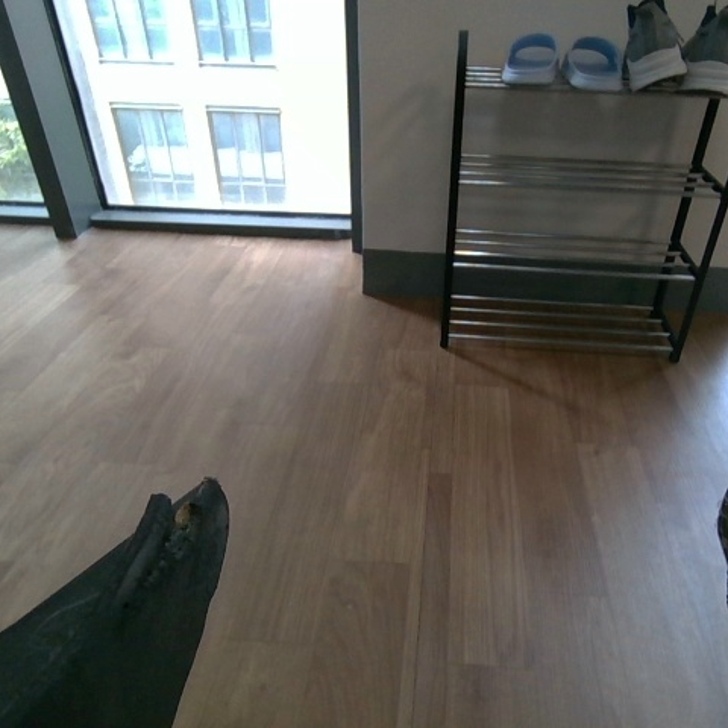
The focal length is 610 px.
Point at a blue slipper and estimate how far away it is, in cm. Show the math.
Position in the image: (533, 56)
Opposite edges: (508, 59), (557, 59)
Apparent span = 557 - 508 = 49 px
Physical span ≈ 7.7 cm
Distance = focal length × physical span / apparent span = 610 × 7.7 / 49 = 95.9 cm
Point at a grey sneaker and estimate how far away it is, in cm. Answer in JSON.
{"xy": [654, 59], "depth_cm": 87.4}
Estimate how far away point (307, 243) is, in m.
1.638
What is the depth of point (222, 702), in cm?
60.4
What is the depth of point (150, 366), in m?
1.122
